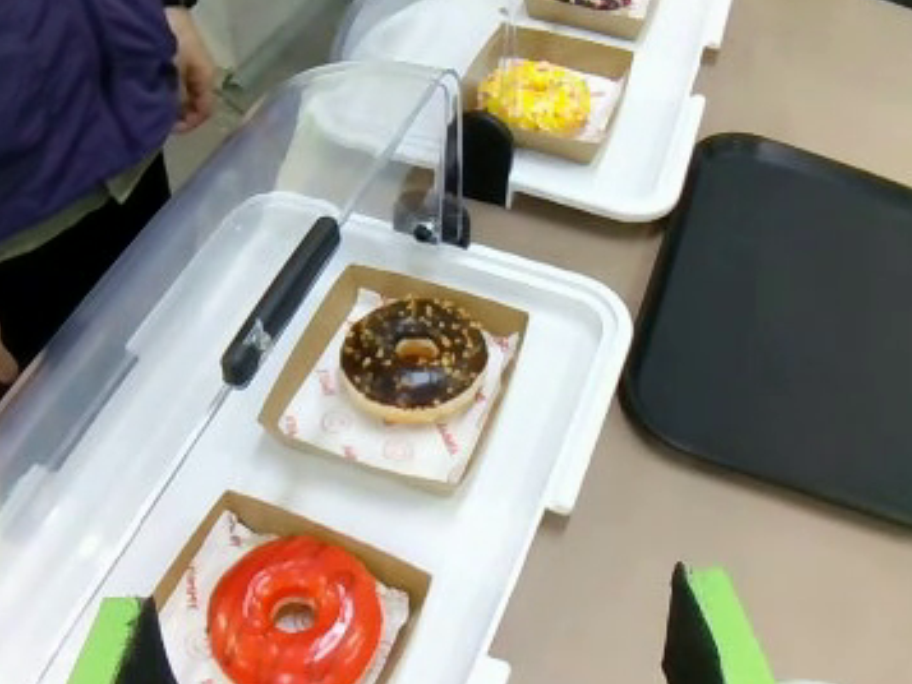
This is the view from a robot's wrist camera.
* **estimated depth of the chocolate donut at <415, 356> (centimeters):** 58.3
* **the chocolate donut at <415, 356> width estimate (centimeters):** 9.1
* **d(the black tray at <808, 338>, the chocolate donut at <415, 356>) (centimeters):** 29.2
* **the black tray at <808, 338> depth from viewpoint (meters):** 0.612
